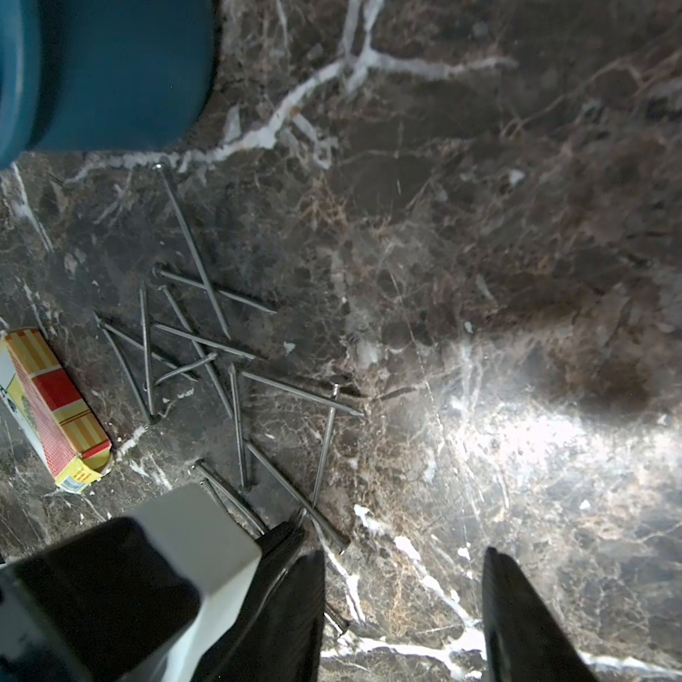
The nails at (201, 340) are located 15 centimeters from the end effector's fingertips.
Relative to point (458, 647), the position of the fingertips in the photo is higher.
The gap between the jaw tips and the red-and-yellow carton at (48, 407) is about 29 centimeters.
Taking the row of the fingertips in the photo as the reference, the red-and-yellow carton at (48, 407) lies above it.
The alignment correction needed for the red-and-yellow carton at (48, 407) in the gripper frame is 24 centimeters to the left and 6 centimeters down.
